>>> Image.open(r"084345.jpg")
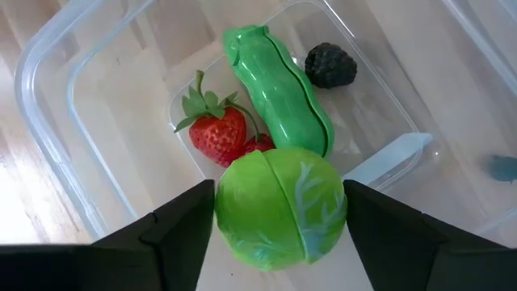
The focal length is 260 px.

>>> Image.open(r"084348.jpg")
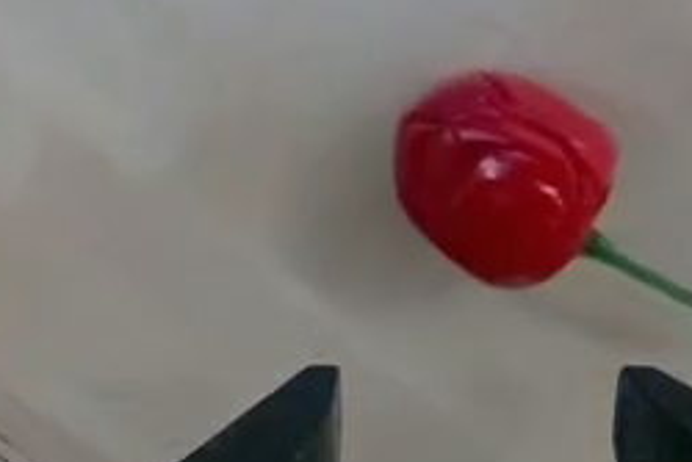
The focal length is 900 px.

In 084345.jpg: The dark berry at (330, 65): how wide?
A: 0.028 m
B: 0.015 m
A: 0.028 m
